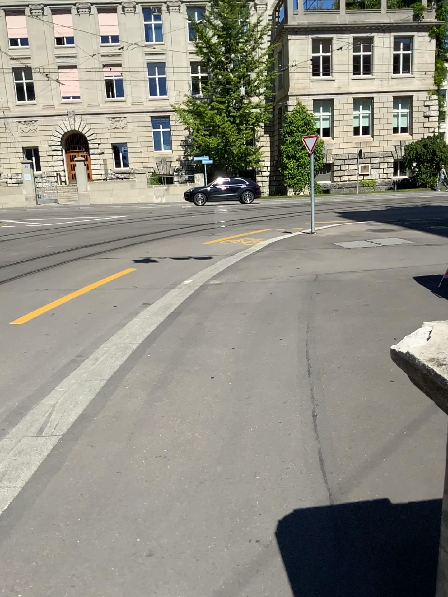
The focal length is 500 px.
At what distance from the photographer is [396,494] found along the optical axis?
2.18 m

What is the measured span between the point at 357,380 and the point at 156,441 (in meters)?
1.44

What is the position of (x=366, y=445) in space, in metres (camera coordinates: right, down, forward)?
(0.73, 0.77, 2.58)

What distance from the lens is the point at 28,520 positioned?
2.19m

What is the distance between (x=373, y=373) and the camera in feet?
11.4

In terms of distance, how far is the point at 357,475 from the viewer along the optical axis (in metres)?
2.33

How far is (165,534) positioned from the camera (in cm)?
202

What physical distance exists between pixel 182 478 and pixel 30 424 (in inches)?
47.7

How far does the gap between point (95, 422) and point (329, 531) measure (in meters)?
1.65

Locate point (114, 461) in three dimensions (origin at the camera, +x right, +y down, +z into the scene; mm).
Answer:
(-579, 865, 2604)

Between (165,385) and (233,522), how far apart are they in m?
1.58

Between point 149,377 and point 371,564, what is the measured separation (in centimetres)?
221

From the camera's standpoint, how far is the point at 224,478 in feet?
7.77

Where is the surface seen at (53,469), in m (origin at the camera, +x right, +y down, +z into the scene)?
(-0.90, 0.90, 2.60)

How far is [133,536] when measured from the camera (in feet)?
6.62

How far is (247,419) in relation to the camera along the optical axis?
293 centimetres

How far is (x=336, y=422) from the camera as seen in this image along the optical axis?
2842 millimetres
